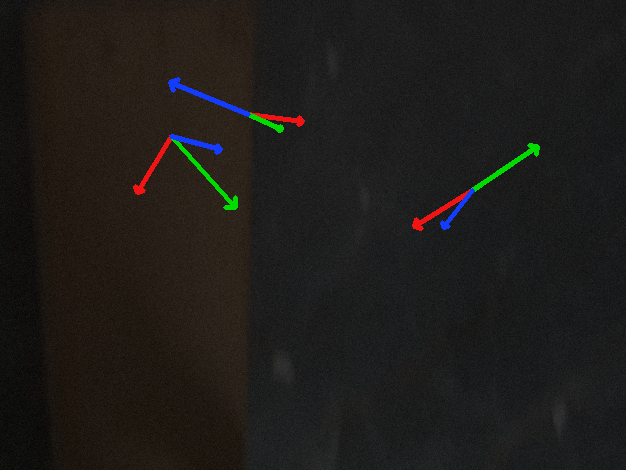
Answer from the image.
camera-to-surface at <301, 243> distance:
109 mm
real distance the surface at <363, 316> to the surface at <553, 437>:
67 mm
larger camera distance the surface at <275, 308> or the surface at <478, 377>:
the surface at <478, 377>
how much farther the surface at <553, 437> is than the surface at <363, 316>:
43 mm
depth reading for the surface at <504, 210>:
135 mm
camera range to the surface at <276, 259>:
107 mm
